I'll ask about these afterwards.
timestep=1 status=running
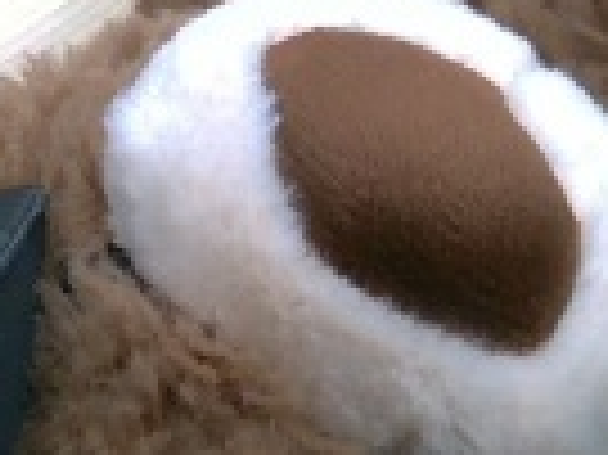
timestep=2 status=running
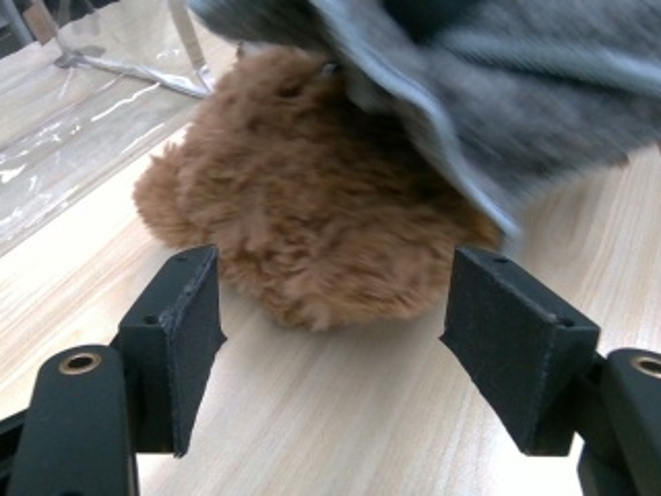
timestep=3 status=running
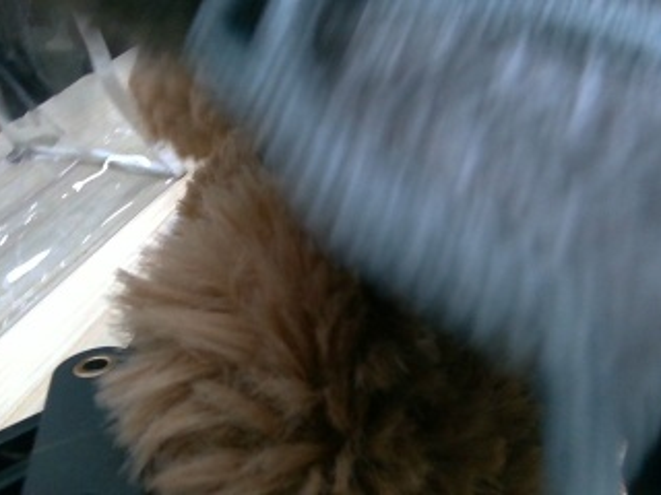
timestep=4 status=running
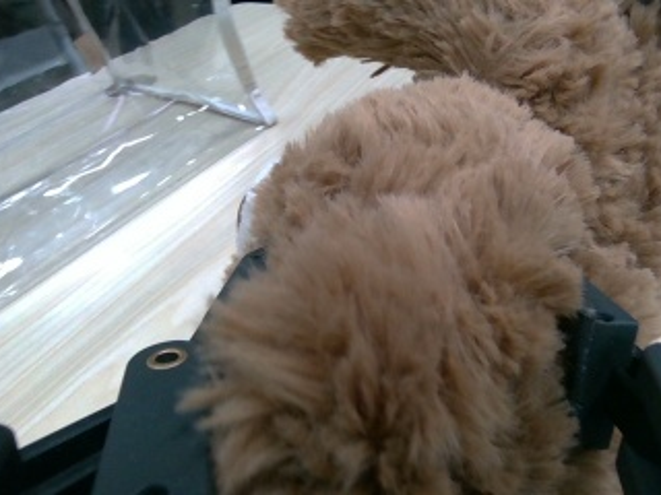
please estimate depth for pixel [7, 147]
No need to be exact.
15 inches.
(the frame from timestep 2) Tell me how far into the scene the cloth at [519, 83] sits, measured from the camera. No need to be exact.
5 inches.
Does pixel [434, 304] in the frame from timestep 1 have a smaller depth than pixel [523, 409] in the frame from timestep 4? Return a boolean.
False
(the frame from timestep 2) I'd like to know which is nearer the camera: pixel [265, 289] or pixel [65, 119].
Pixel [265, 289].
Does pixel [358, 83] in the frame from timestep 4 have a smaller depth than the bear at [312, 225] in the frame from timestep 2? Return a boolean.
False
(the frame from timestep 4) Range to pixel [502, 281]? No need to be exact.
3 inches.
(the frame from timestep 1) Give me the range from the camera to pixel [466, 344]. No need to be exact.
3 inches.
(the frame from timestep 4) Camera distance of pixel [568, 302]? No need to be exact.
3 inches.
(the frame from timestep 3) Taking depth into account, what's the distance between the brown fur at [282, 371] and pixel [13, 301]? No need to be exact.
10 inches.
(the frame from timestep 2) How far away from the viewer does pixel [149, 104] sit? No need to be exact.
14 inches.
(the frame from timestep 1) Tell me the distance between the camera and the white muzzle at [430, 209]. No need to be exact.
3 inches.
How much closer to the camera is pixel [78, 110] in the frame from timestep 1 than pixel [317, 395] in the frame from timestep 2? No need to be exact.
3 inches.
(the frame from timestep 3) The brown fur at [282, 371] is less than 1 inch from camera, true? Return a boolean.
False
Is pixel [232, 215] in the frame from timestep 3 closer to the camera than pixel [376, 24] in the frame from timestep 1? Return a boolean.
True
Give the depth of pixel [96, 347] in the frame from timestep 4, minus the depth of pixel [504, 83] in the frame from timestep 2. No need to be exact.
4 inches.
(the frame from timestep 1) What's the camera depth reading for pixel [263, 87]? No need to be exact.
4 inches.
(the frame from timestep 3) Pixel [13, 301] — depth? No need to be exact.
10 inches.
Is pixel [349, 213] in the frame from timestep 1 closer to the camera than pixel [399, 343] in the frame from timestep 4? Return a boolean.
False
